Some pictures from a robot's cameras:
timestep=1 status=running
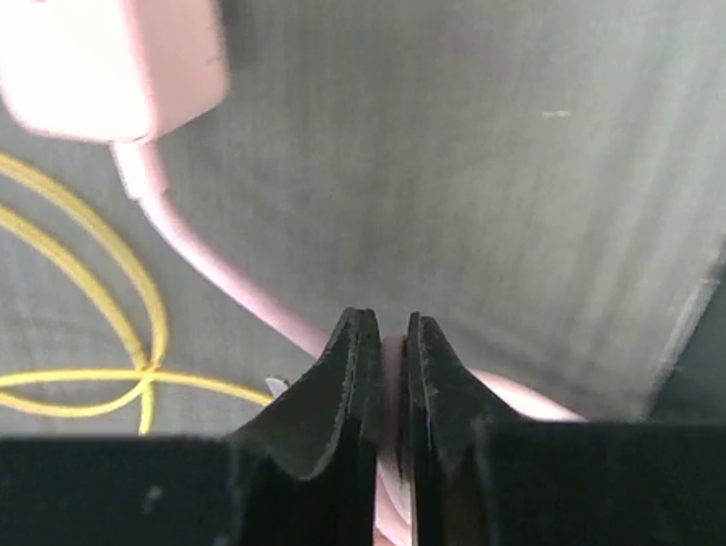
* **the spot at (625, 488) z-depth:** 3cm
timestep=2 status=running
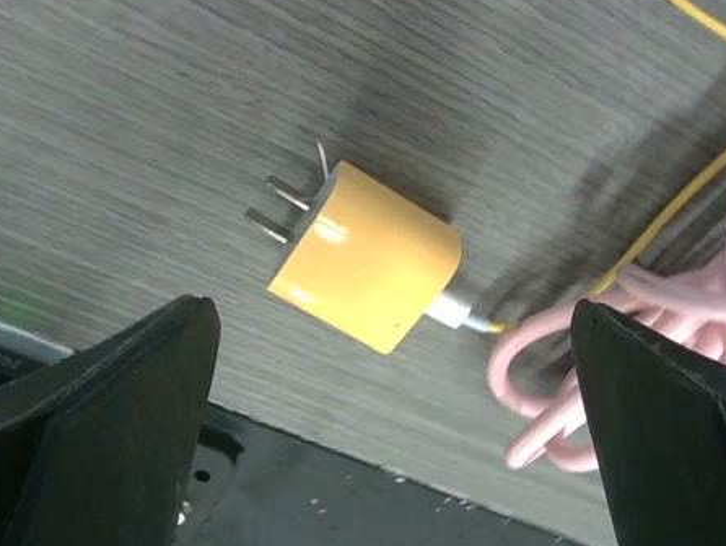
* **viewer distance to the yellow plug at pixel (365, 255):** 18cm
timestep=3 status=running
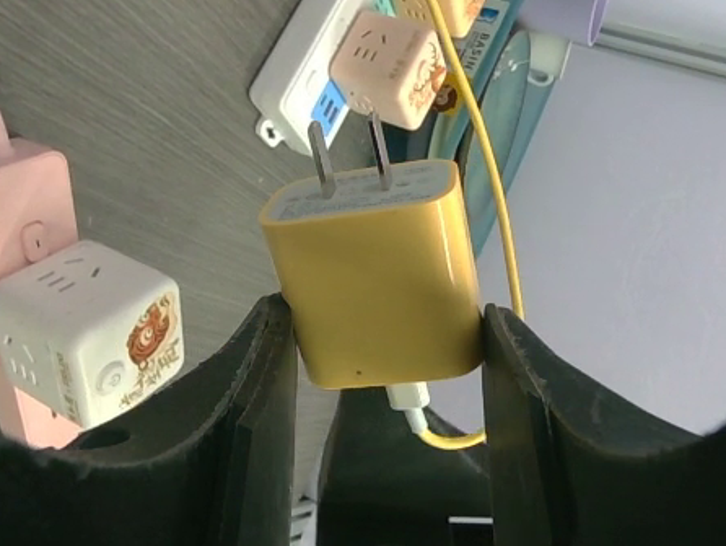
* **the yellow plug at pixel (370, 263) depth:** 13cm
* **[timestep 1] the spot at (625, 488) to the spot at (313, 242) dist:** 17cm
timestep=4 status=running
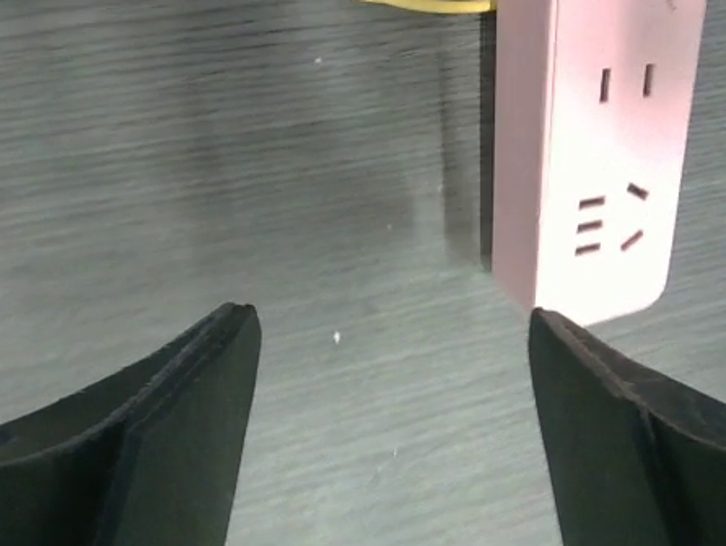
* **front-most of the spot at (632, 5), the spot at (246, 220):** the spot at (632, 5)
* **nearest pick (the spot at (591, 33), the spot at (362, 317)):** the spot at (591, 33)
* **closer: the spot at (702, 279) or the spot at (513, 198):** the spot at (513, 198)
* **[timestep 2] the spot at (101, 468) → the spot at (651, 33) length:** 17cm
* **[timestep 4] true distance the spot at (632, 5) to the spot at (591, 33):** 1cm
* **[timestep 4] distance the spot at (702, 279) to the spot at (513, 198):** 10cm
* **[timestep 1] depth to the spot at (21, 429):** 29cm
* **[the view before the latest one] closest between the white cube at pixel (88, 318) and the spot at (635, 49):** the white cube at pixel (88, 318)
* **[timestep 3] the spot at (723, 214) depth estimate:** 75cm
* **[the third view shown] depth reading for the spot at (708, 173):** 77cm
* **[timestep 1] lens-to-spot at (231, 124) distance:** 18cm
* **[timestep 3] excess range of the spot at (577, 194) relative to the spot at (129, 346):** 54cm
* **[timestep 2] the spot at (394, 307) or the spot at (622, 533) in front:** the spot at (622, 533)
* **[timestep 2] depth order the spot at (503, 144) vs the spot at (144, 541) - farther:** the spot at (503, 144)
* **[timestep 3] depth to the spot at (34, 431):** 33cm
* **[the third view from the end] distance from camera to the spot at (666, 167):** 19cm
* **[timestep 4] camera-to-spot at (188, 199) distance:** 16cm
